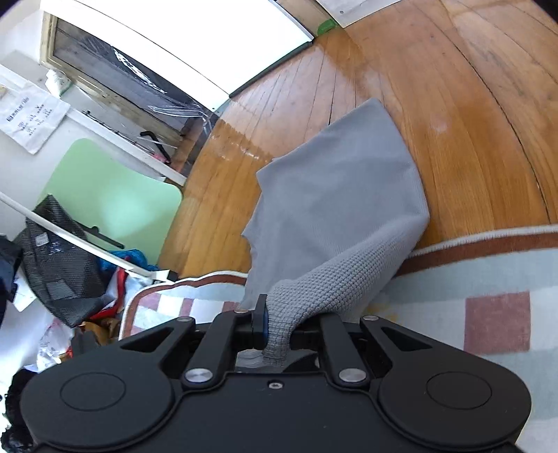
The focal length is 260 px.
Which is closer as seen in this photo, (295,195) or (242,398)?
(242,398)

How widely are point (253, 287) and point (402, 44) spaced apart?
2.192 feet

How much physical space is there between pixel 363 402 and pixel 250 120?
1.026 meters

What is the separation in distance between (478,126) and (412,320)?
27.6 centimetres

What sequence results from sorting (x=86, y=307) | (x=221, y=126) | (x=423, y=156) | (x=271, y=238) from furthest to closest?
(x=221, y=126), (x=86, y=307), (x=271, y=238), (x=423, y=156)

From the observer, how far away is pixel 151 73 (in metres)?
1.433

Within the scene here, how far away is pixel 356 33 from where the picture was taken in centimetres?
67.1

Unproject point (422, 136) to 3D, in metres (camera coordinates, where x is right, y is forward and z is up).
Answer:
(0.224, 0.321, 0.156)

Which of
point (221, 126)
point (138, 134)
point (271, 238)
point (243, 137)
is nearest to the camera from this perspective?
point (271, 238)

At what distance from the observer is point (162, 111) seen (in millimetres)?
2044

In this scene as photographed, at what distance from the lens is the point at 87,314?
0.635 meters

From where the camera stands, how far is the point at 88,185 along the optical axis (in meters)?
0.834

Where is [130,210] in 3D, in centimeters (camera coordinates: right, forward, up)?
(-56.2, 93.5, 12.4)

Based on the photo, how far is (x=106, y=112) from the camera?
183.3 cm

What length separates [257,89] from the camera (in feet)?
3.790

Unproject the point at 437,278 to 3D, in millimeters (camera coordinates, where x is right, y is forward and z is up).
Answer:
(171, 230, -38)

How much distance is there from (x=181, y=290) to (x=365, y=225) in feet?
1.689

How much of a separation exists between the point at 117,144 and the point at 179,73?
74.1 centimetres

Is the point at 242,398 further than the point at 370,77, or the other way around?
the point at 370,77

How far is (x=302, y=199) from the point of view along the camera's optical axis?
0.445m

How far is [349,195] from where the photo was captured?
14.63 inches

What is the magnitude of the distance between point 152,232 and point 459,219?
39.82 inches
